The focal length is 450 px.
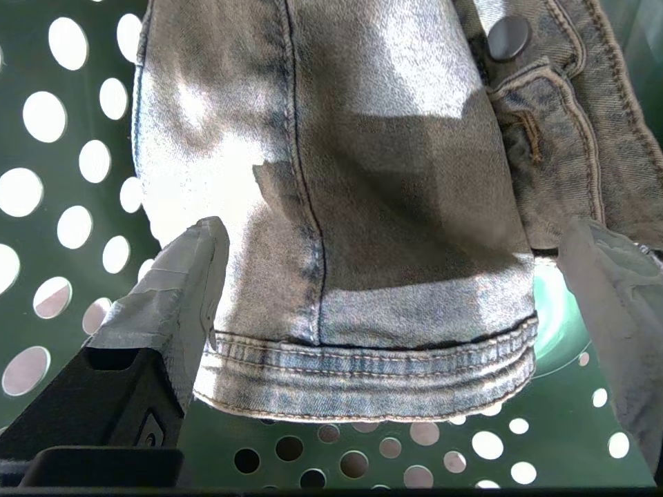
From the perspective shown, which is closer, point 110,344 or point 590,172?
point 110,344

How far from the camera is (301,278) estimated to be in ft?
0.510

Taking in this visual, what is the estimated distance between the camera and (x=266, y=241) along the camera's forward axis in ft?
0.512

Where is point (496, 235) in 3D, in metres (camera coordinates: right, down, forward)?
(0.061, -0.005, 0.160)

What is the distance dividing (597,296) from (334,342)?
3.39 inches

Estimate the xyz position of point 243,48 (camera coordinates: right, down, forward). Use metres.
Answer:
(-0.025, -0.058, 0.130)

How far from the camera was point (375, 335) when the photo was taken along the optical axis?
0.509 ft

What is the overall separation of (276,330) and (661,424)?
0.117 m

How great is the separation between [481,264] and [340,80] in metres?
0.081

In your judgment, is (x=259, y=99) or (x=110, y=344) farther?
(x=259, y=99)

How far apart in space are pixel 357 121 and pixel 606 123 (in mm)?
84

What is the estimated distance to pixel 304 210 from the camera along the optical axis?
146mm

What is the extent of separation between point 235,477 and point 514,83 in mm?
220

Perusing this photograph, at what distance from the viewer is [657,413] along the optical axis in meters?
0.077

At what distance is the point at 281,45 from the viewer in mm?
127

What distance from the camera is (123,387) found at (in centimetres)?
7.8

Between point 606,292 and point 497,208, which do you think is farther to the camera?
point 497,208

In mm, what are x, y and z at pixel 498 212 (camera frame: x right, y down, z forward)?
(60, -13, 155)

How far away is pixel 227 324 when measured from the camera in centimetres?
17.1

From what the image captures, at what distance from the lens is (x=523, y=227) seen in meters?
0.167

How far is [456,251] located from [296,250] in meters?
0.056
